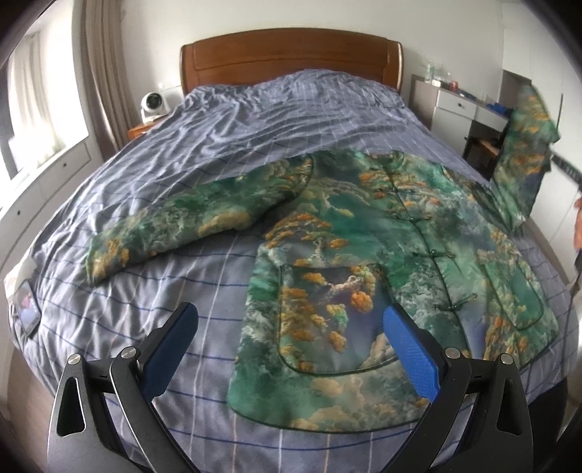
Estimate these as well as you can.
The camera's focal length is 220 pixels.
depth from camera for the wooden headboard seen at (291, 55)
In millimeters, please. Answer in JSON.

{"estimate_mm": 1278}

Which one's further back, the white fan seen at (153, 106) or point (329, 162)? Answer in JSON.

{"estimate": "white fan seen at (153, 106)"}

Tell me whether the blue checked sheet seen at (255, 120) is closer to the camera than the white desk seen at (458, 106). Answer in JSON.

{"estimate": true}

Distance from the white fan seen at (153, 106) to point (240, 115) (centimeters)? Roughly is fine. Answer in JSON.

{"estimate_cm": 130}

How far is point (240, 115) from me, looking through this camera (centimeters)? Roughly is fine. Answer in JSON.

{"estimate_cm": 96}

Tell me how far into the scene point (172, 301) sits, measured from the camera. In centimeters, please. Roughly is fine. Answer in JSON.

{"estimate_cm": 26}

